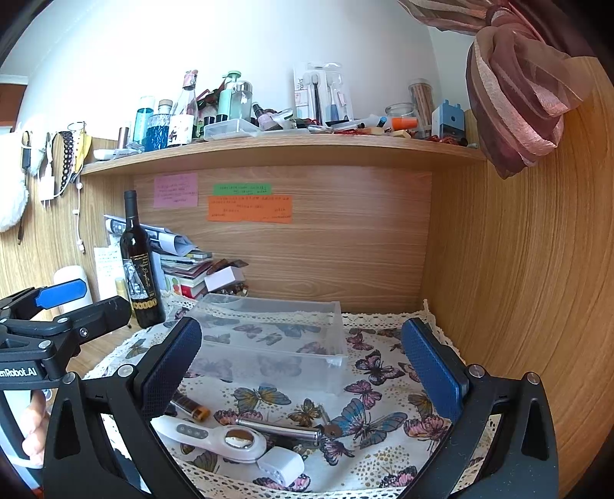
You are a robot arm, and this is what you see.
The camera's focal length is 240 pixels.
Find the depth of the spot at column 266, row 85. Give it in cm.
around 45.7 cm
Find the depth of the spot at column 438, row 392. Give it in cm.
around 6.5 cm
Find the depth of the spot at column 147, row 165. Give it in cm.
around 35.6 cm
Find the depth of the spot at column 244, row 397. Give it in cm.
around 27.4 cm
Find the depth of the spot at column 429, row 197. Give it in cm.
around 46.6 cm
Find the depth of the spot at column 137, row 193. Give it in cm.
around 53.9 cm
